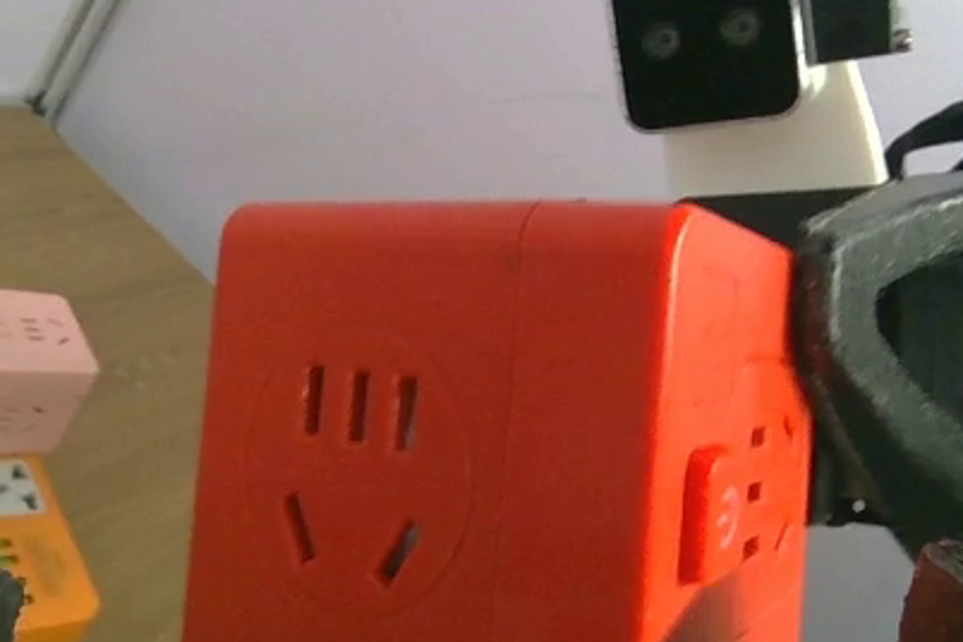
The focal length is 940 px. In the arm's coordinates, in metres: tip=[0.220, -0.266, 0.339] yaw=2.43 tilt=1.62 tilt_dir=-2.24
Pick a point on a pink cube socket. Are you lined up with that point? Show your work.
Pink cube socket: pixel (3, 374)
Where the gripper would land, going straight down: (456, 608)
Offset right in the picture ≈ -0.094 m
Offset up in the picture ≈ 0.306 m
Picture right, in the arm's axes = (cos(yaw), sin(yaw)) = (cos(2.43), sin(2.43)) = (-0.757, 0.653)
Picture up, in the arm's axes = (-sin(yaw), cos(yaw)) = (-0.653, -0.757)
Move = offset right × picture right + offset up × picture up = -0.094 × (-0.757, 0.653) + 0.306 × (-0.653, -0.757) = (-0.129, -0.293) m
New position = tip + move = (0.220, -0.266) + (-0.129, -0.293) = (0.091, -0.559) m
Length of the move = √((-0.129)² + (-0.293)²) = 0.320 m
Lined up (within 0.02 m)? 0.320 ≥ 0.02, so no
